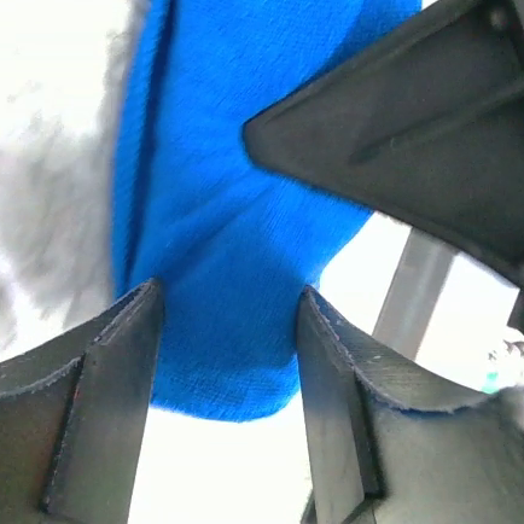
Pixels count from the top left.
Is my end effector aligned on the blue towel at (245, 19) inside 2.8 centimeters?
no
If the hand keeps moving straight where it points, how far until the fingertips are level with the blue towel, in cm? Tell me briefly.
About 4.2 centimeters.
